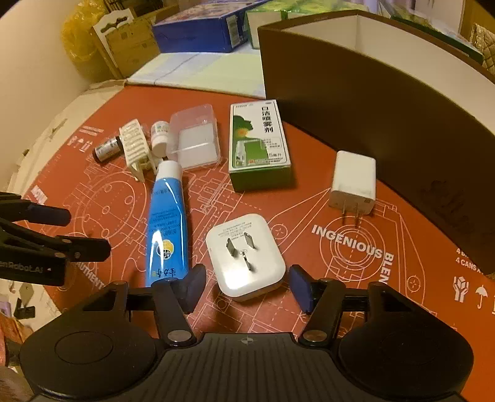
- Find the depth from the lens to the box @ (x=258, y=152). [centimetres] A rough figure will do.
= 21
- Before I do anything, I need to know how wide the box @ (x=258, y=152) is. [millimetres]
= 55
